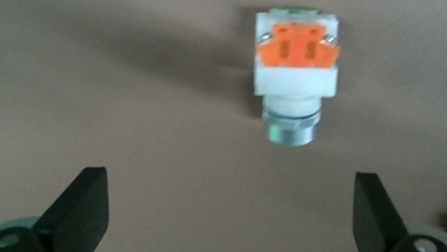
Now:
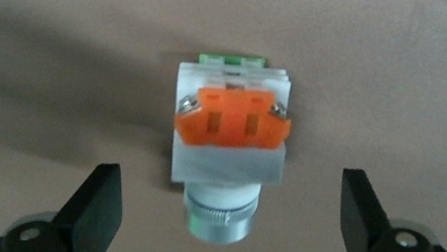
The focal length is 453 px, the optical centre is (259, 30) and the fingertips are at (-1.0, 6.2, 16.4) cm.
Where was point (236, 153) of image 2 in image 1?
[301, 72]
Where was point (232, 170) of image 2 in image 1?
[298, 86]
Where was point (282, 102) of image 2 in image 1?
[332, 33]
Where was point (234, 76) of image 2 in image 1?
[296, 18]
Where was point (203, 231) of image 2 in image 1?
[278, 135]
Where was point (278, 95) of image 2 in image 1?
[329, 28]
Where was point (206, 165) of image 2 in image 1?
[279, 81]
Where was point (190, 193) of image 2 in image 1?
[268, 107]
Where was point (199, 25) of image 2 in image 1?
out of view
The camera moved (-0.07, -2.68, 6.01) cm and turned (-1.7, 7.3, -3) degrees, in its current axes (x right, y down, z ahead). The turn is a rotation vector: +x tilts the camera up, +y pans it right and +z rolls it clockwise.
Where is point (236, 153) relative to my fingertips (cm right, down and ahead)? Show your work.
In image 1: (301, 72)
Lens distortion: small
Corrected for the turn = (301, 72) rotated by (1.7, -7.3, 3) degrees = (241, 59)
Parallax in y = 59 - 153 = -94 px
Pixels from centre = 59 - 30 = 29 px
Depth = (focal length * move down - pixels from centre * move ahead) / parallax = (453 * (-2.68) - 29 * 6.01) / (-94) = (-1214.04 - 174.29) / (-94) = -1388.33 / (-94) = 14.8 cm
Right of the camera = (x - centre x) * depth / focal length = (236 - 259) * 14.8 / 453 = -0.8 cm
Down from the camera = (y - centre y) * depth / focal length = (153 - 30) * 14.8 / 453 = 4.0 cm
From the fingertips = (right, down, depth) - fingertips = (-0.8, 4.0, 14.8) - (-1.0, 6.2, 16.4) = (0.2, -2.2, -1.6) cm
Would closing now pinch that exact spot? no
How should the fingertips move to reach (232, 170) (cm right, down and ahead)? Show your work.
In image 1: (298, 86)
Lens distortion: small
Corrected for the turn = (298, 86) rotated by (1.7, -7.3, 3) degrees = (238, 73)
Parallax in y = 73 - 170 = -97 px
Pixels from centre = 73 - 30 = 43 px
Depth = (focal length * move down - pixels from centre * move ahead) / parallax = (453 * (-2.68) - 43 * 6.01) / (-97) = (-1214.04 - 258.43) / (-97) = -1472.47 / (-97) = 15.2 cm
Right of the camera = (x - centre x) * depth / focal length = (232 - 259) * 15.2 / 453 = -0.9 cm
Down from the camera = (y - centre y) * depth / focal length = (170 - 30) * 15.2 / 453 = 4.7 cm
From the fingertips = (right, down, depth) - fingertips = (-0.9, 4.7, 15.2) - (-1.0, 6.2, 16.4) = (0.1, -1.5, -1.2) cm
Would closing now pinch that exact spot? maybe
